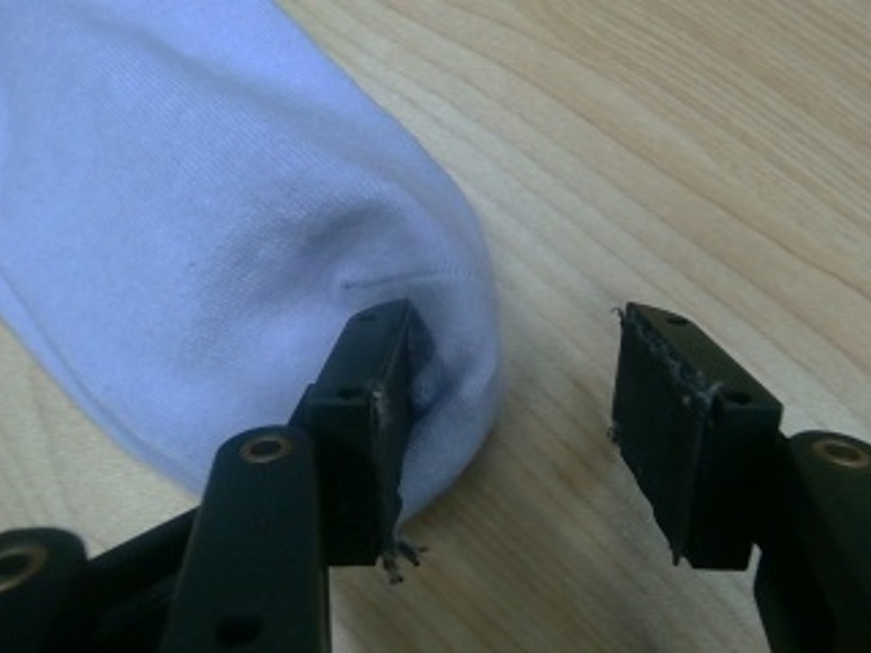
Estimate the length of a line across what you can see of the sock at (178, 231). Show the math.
Physical size: about 7.5 cm
Endpoints: (44, 366), (338, 72)
Apparent size = sqrt((338 - 44)^2 + (366 - 72)^2) = 416 px
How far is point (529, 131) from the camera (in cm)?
13.3
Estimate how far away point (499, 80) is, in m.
0.136
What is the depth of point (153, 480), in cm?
9.6
